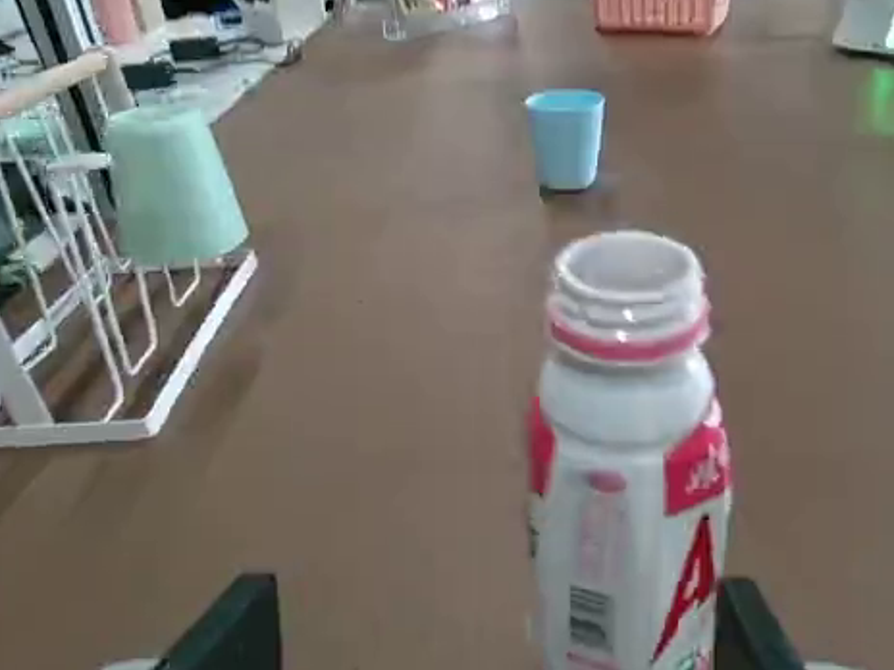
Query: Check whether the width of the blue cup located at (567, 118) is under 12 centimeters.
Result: yep
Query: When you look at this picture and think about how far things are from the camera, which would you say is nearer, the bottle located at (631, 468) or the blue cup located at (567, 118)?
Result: the bottle
